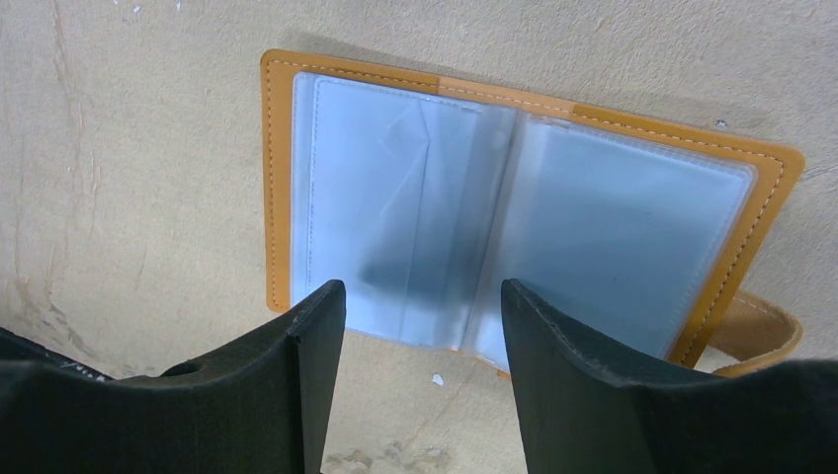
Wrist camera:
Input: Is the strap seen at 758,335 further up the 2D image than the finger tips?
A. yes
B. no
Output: B. no
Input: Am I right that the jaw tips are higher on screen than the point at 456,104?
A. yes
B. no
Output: B. no
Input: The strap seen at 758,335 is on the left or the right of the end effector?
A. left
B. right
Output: B. right
